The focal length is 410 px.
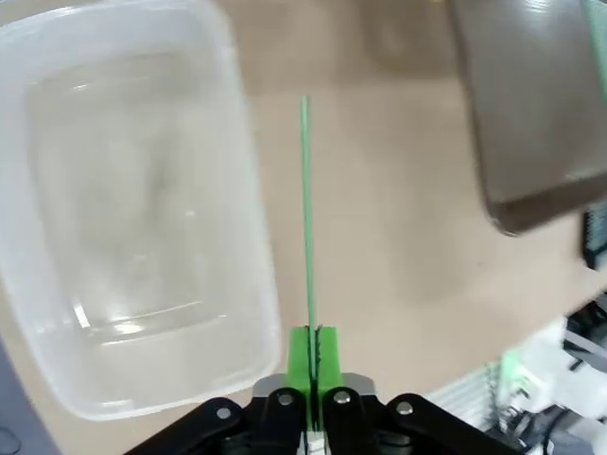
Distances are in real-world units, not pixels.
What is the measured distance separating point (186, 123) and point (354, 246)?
232 millimetres

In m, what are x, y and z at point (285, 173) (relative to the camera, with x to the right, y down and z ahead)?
(-0.019, -0.056, 0.422)

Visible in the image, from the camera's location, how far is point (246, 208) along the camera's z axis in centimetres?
31.7

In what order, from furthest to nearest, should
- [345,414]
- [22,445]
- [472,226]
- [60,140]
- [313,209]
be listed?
[22,445], [472,226], [313,209], [60,140], [345,414]

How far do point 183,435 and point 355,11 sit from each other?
0.441 m

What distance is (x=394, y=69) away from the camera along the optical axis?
17.42 inches

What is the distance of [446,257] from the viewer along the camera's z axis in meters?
0.529

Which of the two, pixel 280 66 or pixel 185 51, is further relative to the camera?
pixel 280 66

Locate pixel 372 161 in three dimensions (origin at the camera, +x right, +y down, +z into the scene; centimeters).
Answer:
(7.9, -7.5, 45.7)

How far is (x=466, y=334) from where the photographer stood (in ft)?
1.911

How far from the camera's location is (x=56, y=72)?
31.4cm

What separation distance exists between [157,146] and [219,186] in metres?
0.073

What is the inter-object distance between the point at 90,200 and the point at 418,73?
38.9 cm

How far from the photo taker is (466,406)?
844 mm

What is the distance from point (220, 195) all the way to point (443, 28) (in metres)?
0.344

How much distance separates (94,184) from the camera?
35.2 centimetres

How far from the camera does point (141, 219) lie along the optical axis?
1.235 feet

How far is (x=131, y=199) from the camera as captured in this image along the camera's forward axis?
36.9 cm

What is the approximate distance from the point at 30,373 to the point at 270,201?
0.335 m

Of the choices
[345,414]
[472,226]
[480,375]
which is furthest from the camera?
[480,375]

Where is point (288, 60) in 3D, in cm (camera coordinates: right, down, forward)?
(-1.6, -17.1, 39.6)

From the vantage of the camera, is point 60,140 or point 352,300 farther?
point 352,300

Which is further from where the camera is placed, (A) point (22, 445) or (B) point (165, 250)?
(A) point (22, 445)
